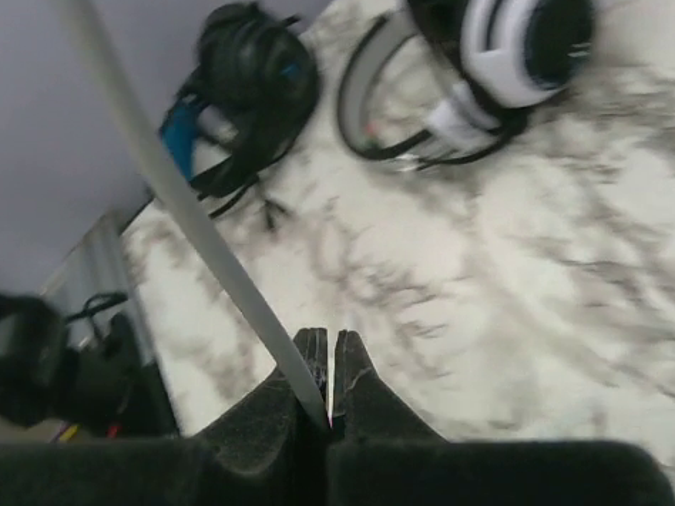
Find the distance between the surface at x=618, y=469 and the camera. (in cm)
3.1

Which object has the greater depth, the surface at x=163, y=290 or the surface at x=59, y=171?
surface at x=59, y=171

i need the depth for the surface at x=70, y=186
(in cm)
69.1

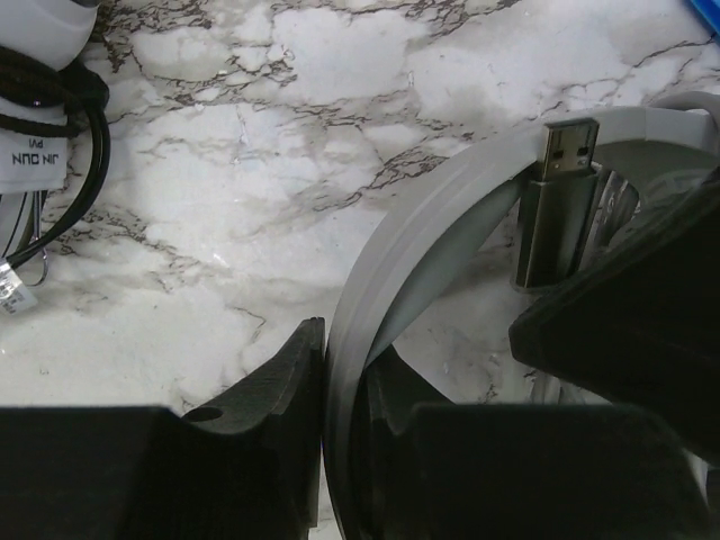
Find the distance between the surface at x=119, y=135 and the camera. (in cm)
18.3

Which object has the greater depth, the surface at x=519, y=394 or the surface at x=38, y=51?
surface at x=519, y=394

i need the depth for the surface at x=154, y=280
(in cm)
18.3

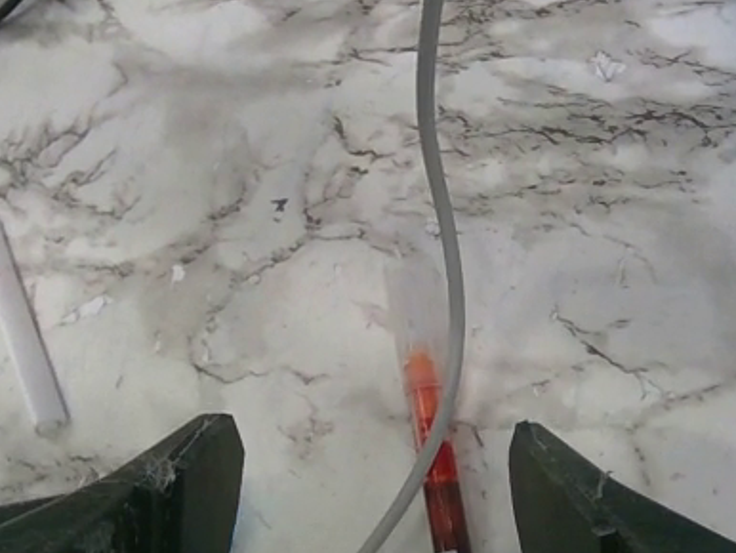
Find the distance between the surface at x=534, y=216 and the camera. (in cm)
21.8

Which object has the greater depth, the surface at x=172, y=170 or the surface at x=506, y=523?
surface at x=172, y=170

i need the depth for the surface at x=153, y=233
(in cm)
29.1

